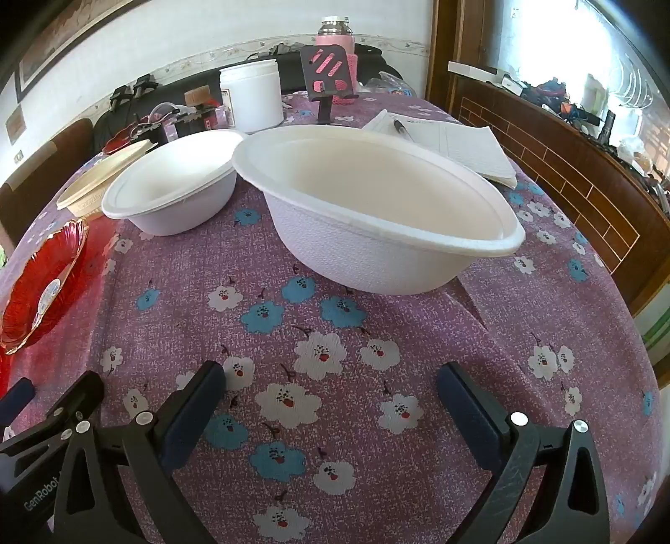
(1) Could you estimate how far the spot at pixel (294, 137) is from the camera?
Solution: Close to 14.8 cm.
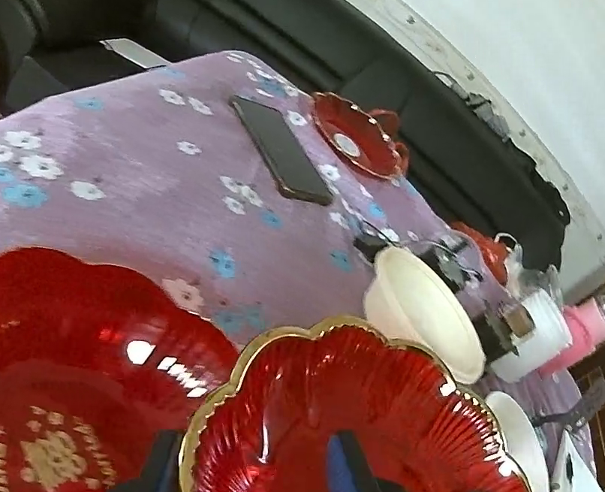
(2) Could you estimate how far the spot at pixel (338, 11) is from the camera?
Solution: Close to 140.1 cm.
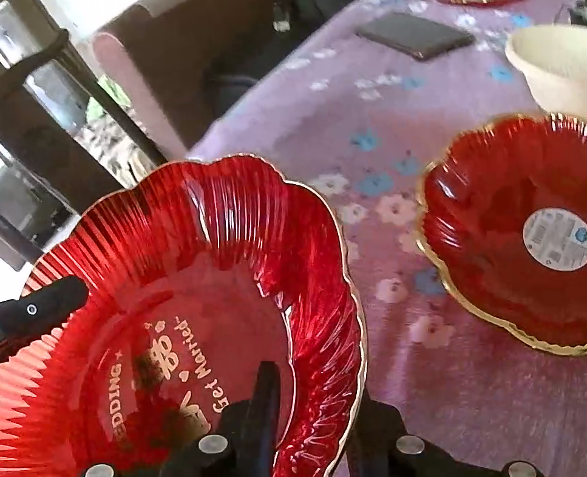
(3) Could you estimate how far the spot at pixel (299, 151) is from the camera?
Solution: Close to 29.4 cm.
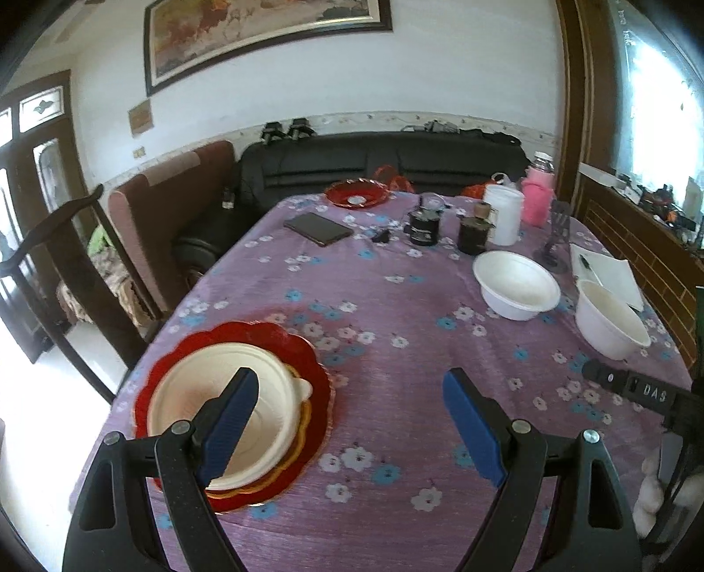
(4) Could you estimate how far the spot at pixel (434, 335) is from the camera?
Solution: Close to 31.4 cm.
